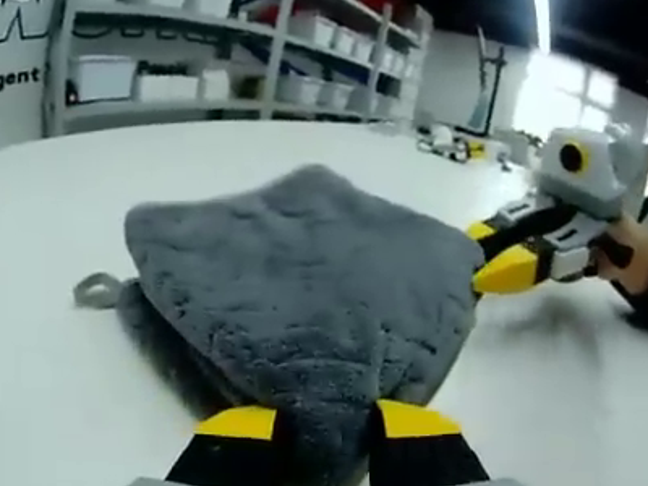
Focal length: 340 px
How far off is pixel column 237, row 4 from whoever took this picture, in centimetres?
229.6 cm.
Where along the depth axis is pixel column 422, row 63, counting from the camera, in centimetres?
467.2 cm.
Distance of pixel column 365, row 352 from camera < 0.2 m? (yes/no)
Yes.
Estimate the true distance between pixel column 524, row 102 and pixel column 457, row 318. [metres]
6.150 m.
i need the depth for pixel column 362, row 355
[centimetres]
11.8 cm.
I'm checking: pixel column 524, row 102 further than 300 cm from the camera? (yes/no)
Yes.
